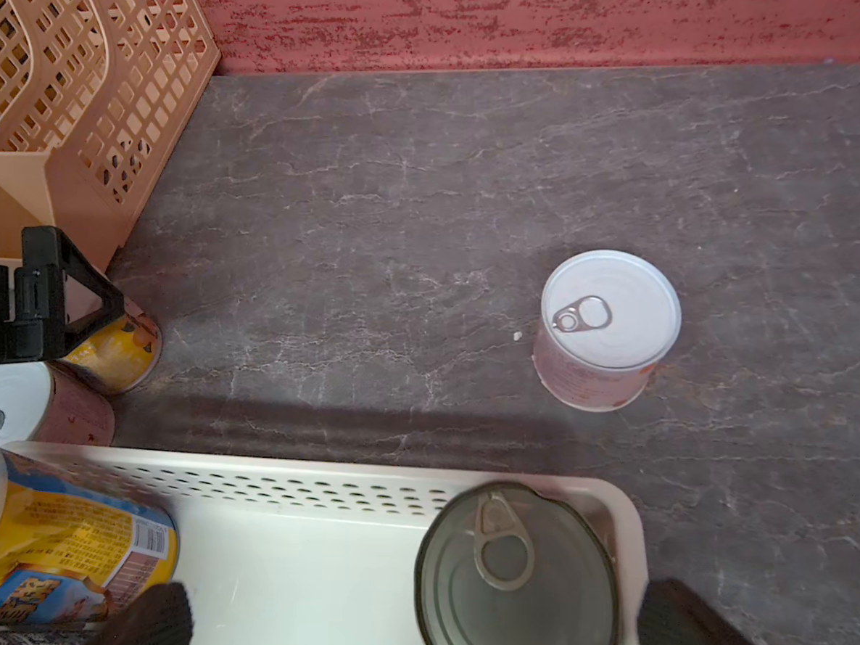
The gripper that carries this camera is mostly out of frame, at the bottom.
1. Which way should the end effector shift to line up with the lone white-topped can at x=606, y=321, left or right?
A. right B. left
A
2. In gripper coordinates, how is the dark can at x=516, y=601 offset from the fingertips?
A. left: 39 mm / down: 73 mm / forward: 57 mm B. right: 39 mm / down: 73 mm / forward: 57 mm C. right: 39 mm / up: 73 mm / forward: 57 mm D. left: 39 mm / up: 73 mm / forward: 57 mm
B
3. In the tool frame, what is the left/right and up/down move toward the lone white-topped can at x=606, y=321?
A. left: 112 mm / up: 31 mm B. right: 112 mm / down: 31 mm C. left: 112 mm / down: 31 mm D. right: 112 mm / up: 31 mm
B
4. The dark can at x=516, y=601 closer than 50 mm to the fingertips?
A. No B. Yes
A
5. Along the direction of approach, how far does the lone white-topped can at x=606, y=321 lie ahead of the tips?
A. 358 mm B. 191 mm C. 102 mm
B
